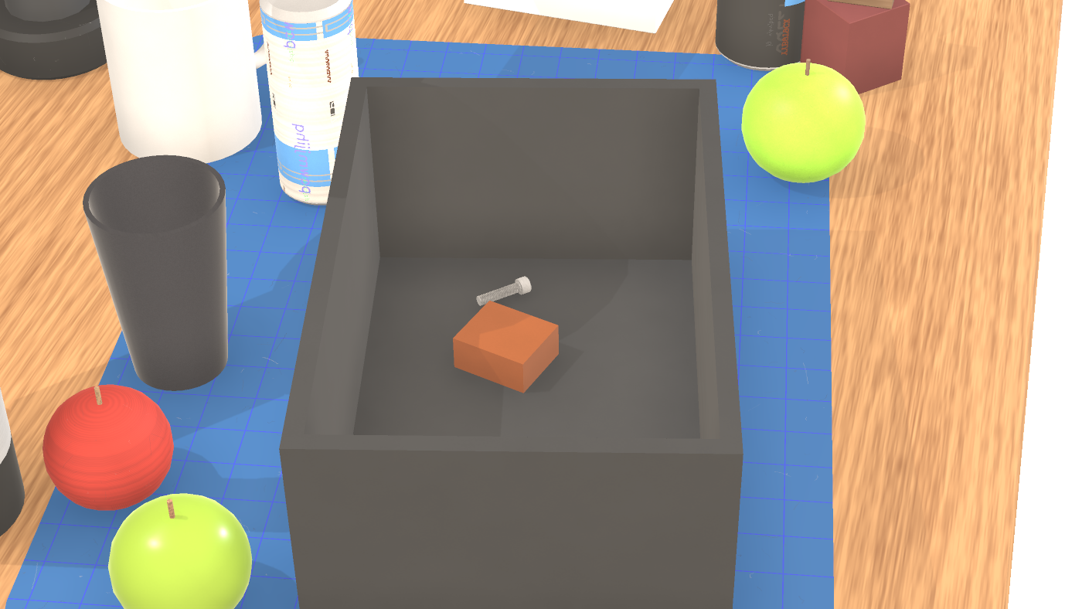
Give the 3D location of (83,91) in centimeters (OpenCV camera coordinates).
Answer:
(-30.1, -14.0, 131.1)

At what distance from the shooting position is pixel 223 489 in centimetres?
101.4

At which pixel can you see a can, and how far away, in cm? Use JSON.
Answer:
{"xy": [308, 88], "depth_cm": 115.0}

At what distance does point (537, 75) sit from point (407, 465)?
50.8 centimetres

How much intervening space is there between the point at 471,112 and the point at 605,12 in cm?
29.3

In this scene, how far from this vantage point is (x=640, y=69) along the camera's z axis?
1323 millimetres

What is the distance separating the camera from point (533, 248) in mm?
1153

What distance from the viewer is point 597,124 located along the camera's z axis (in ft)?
3.60

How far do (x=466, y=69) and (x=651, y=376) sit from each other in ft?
1.10

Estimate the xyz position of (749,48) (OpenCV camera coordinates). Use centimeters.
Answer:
(13.7, -16.8, 130.7)

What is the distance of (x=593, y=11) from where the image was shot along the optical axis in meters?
1.36

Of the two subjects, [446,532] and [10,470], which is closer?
[446,532]

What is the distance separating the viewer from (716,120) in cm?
105.8

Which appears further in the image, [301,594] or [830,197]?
[830,197]

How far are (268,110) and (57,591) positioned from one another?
0.43 meters

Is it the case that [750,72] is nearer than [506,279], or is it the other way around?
[506,279]

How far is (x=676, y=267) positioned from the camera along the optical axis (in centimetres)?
114.9

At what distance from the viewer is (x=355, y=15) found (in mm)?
1384
